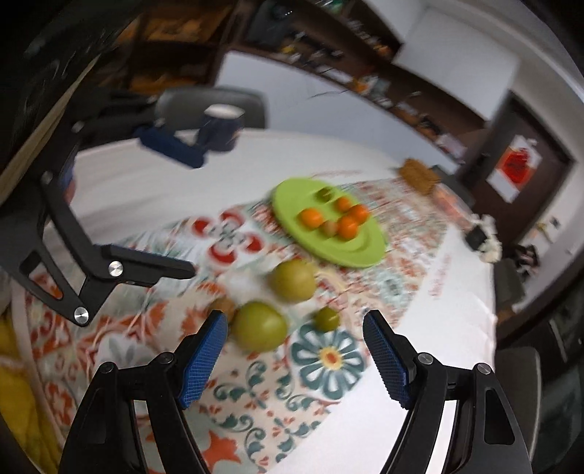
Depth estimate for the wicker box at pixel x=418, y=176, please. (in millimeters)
I'd say 817 mm.
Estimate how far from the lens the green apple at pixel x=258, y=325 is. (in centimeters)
17.9 cm from the camera.
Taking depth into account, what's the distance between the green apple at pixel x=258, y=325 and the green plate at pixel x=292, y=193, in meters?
That's roughly 0.270 m.
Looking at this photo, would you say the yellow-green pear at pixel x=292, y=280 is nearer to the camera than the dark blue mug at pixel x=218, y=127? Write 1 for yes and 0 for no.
1
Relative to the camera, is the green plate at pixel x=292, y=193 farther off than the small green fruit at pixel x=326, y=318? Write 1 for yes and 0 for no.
1
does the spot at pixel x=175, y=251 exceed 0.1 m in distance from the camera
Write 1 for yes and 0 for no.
1
